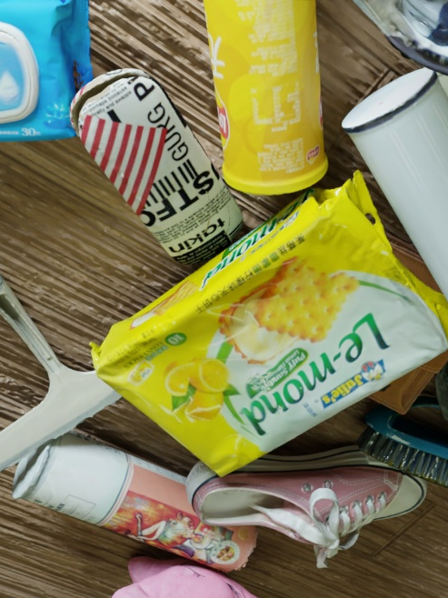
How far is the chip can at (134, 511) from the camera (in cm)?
74.5
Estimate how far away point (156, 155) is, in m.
0.52
